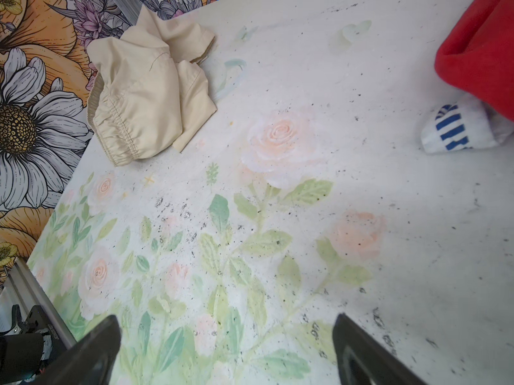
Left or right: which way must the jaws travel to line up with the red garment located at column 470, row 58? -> Right.
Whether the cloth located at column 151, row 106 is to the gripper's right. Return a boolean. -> False
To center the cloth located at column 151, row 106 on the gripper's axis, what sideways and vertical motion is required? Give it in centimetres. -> 11.6 centimetres to the left; 6.0 centimetres up.
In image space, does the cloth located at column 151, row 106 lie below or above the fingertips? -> Above.
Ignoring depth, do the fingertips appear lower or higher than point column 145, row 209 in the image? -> Lower.
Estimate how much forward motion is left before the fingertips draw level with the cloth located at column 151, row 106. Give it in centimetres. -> 31.5 centimetres.
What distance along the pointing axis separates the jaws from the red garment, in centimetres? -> 10.8 centimetres.
